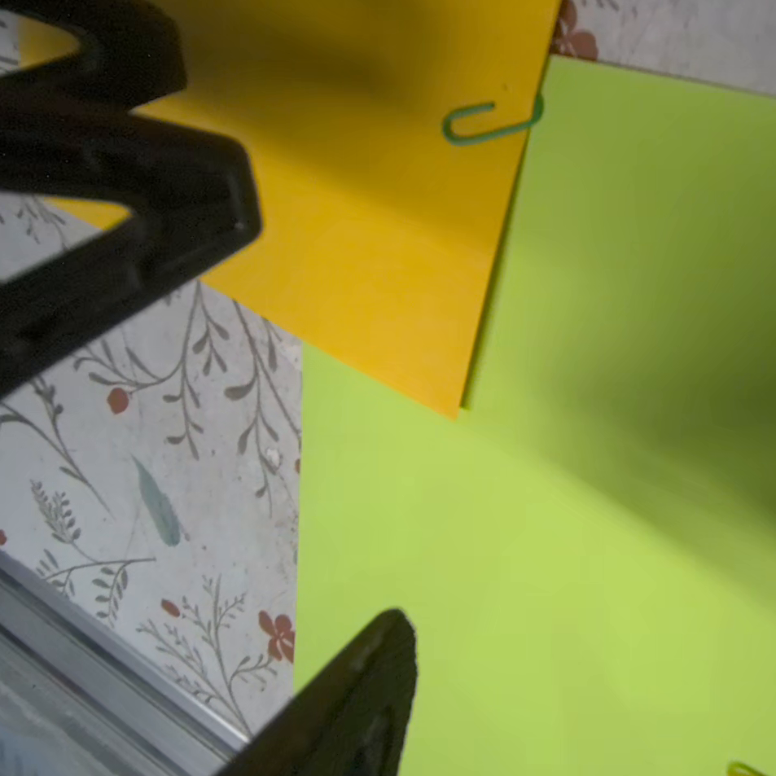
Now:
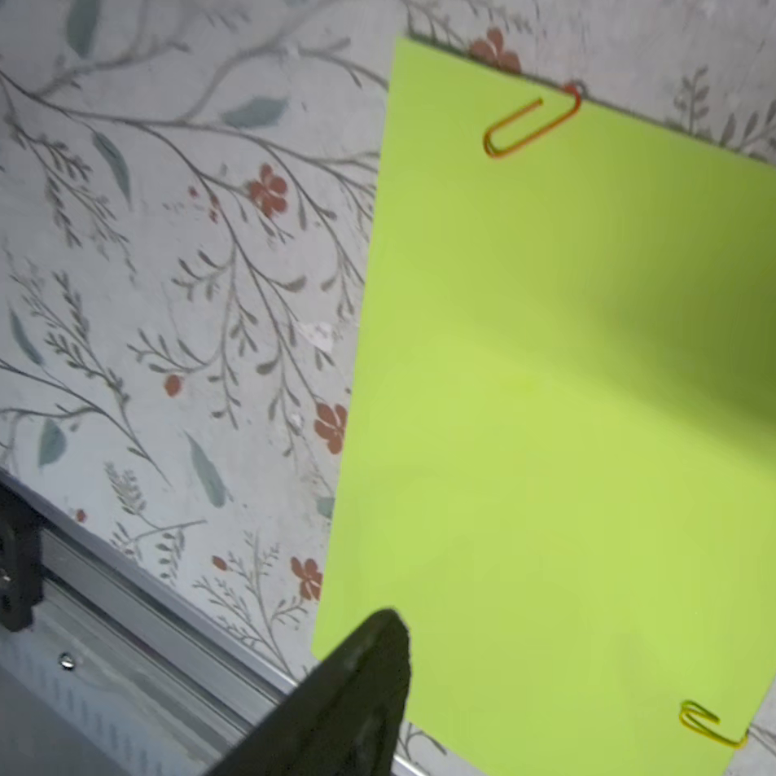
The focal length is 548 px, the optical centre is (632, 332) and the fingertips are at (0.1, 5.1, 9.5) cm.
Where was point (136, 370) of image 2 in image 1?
[72, 378]
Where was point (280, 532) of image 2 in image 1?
[247, 582]
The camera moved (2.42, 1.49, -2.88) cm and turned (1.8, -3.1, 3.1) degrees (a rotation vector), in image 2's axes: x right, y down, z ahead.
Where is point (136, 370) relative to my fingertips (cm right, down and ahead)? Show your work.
Match in image 1: (72, 378)
Lens distortion: small
Corrected for the turn = (72, 378) rotated by (-1.8, 3.1, -3.1) degrees = (131, 421)
Parallax in y = 421 − 370 = 51 px
Pixels from centre = 421 − 332 = 89 px
Depth = (focal length × move down − pixels from centre × move ahead) / parallax = (548 × 1.49 − 89 × (-2.88)) / 51 = (816.52 − (-256.32)) / 51 = 1072.84 / 51 = 21.0 cm
Right of the camera = (x − centre x) × depth / focal length = (136 − 632) × 21.0 / 548 = -19.0 cm
Down from the camera = (y − centre y) × depth / focal length = (370 − 332) × 21.0 / 548 = 1.5 cm
From the fingertips = (right, down, depth) − fingertips = (-19.0, 1.5, 21.0) − (0.1, 5.1, 9.5) = (-19.1, -3.6, 11.5) cm
Would the fingertips close on that exact spot? no
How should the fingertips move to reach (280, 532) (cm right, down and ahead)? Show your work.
Match in image 1: (247, 582)
Lens distortion: small
Corrected for the turn = (247, 582) rotated by (-1.8, 3.1, -3.1) degrees = (298, 613)
Parallax in y = 613 − 532 = 81 px
Pixels from centre = 613 − 332 = 281 px
Depth = (focal length × move down − pixels from centre × move ahead) / parallax = (548 × 1.49 − 281 × (-2.88)) / 81 = (816.52 − (-809.28)) / 81 = 1625.8 / 81 = 20.1 cm
Right of the camera ≈ -12.9 cm
Down from the camera ≈ 6.9 cm
From the fingertips = (right, down, depth) − fingertips = (-12.9, 6.9, 20.1) − (0.1, 5.1, 9.5) = (-13.0, 1.8, 10.6) cm
Would the fingertips close on that exact spot? no
